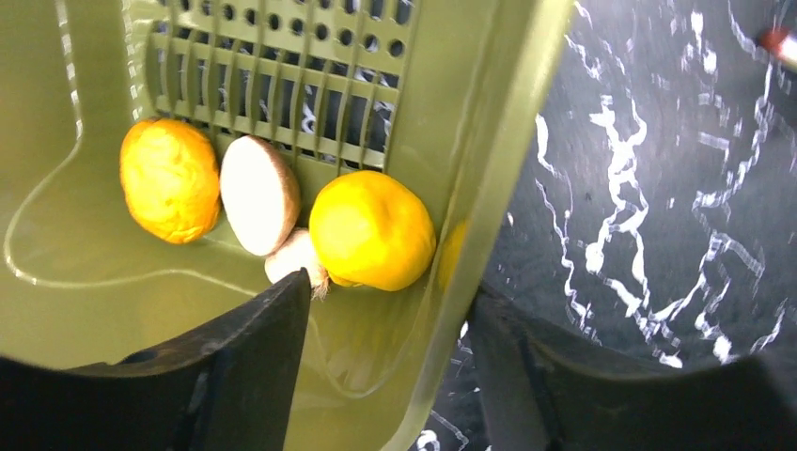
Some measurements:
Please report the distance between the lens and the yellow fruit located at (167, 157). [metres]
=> about 0.251 metres
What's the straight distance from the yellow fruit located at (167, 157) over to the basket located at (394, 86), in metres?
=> about 0.147 metres
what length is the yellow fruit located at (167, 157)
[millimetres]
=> about 85 millimetres
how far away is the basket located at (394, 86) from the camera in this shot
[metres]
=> about 0.249 metres
